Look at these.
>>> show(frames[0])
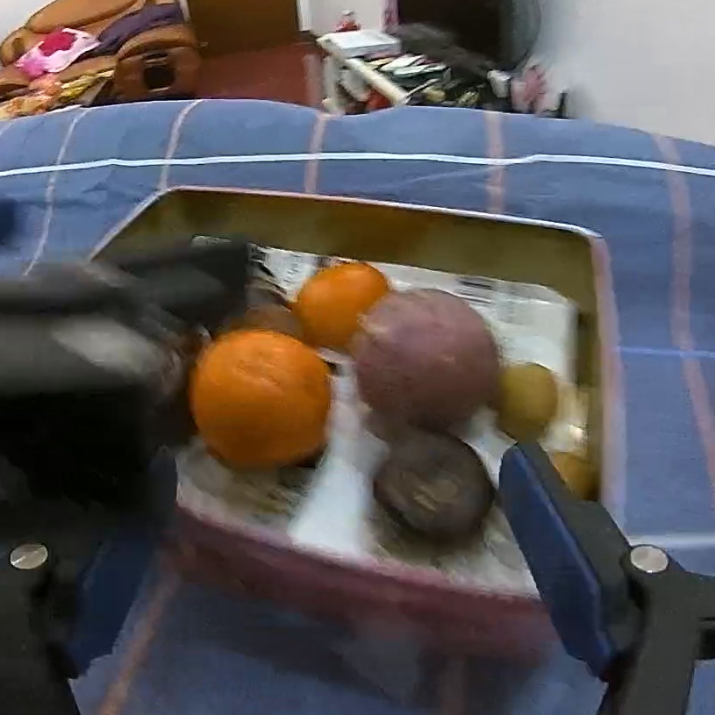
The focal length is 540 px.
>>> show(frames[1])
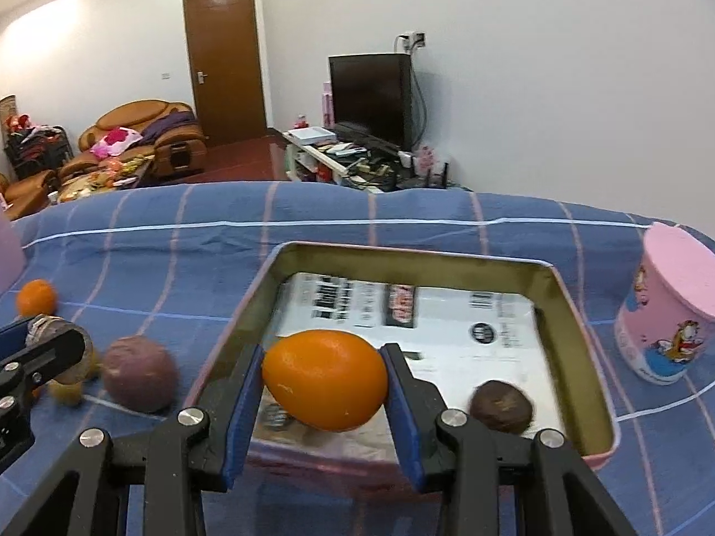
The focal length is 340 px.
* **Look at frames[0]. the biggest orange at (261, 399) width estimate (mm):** 46
